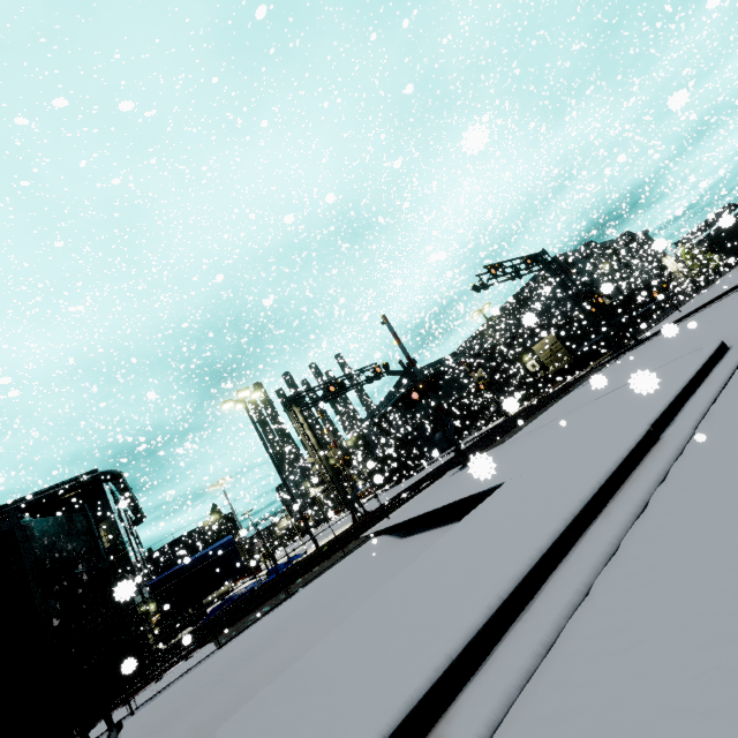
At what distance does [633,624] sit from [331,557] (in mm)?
12052

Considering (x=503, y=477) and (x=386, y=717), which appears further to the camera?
(x=503, y=477)

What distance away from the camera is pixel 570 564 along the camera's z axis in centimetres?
323

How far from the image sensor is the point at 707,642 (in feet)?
6.21

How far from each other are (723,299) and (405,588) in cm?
2356

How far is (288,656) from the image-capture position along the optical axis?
6.81 metres

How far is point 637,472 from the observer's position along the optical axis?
4273 mm

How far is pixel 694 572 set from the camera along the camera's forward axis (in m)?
2.41

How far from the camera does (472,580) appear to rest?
12.1 ft

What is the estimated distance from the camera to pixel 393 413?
53531 millimetres

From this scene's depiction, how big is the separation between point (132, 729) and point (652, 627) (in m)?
10.5

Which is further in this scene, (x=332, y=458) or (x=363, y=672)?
(x=332, y=458)

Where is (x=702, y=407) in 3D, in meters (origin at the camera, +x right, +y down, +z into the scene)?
(4.57, 0.53, 5.05)

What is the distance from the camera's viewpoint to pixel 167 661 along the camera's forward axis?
11.6 m

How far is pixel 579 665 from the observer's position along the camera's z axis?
2244 mm

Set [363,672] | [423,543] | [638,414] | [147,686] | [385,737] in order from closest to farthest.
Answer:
[385,737], [363,672], [638,414], [423,543], [147,686]

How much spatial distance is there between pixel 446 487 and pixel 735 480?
369 inches

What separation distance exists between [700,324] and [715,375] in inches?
451

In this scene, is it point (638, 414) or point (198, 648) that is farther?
point (198, 648)

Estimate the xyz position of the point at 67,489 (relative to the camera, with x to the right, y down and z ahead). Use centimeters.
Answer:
(-2402, 960, 2939)

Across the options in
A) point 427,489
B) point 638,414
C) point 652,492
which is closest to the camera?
point 652,492

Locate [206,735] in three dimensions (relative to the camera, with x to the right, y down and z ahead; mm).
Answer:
(-2442, 5519, 5562)

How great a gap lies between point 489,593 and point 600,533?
1.25m
